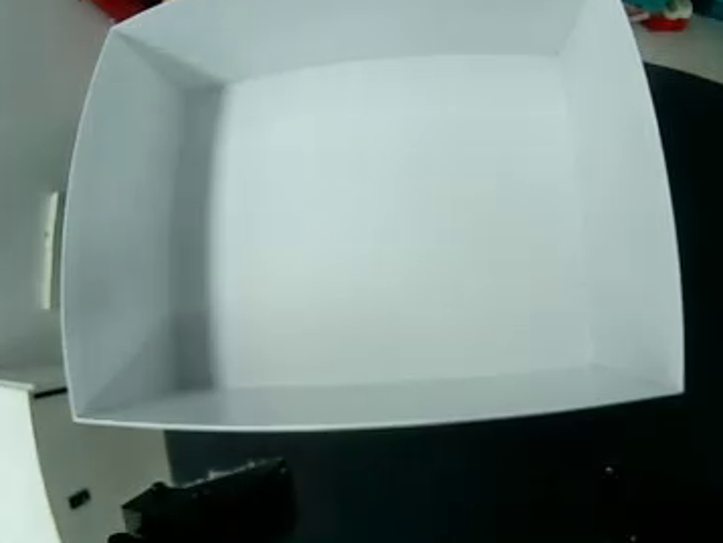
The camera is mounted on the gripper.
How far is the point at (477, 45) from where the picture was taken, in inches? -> Roughly 13.3 inches from the viewpoint.
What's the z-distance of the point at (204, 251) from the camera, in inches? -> Somewhere near 14.8 inches.
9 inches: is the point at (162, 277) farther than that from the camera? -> Yes.
